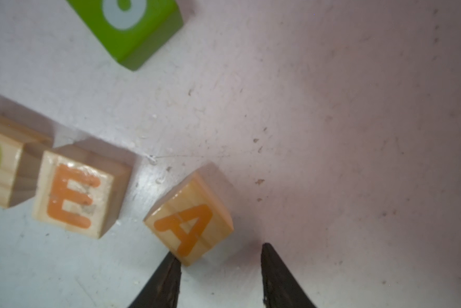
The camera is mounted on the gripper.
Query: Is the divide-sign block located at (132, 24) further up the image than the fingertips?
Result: yes
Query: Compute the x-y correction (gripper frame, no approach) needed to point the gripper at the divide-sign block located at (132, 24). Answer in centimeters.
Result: left by 3.5, then up by 9.9
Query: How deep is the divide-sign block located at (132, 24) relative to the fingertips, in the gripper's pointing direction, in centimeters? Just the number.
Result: 1.5
